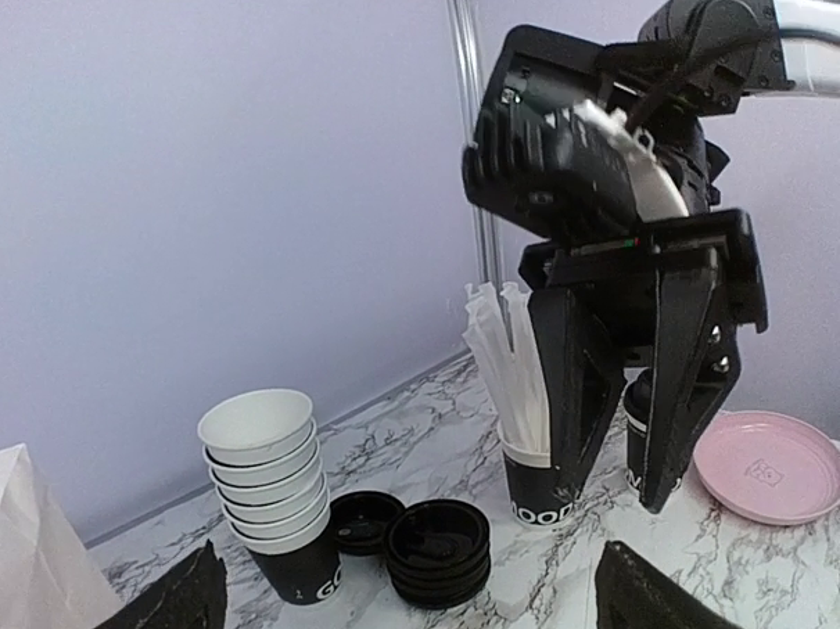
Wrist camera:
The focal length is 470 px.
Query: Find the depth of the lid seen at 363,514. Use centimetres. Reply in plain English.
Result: The camera is separated from the lid seen at 363,514 by 47.9 centimetres.
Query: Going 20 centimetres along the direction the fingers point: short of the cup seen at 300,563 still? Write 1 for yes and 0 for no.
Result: 0
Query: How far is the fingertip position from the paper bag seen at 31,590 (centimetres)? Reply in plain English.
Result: The separation between the fingertips and the paper bag seen at 31,590 measures 13.7 centimetres.
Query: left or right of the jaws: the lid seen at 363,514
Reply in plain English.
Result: The lid seen at 363,514 is positioned to the gripper's left.
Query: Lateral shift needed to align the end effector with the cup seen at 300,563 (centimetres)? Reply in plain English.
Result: The lateral move that lines the hand up with the cup seen at 300,563 is 8.5 centimetres to the left.
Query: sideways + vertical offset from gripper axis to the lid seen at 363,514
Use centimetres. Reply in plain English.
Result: The in-plane displacement from the gripper axis to the lid seen at 363,514 amounts to 4.6 centimetres to the left and 29.0 centimetres down.
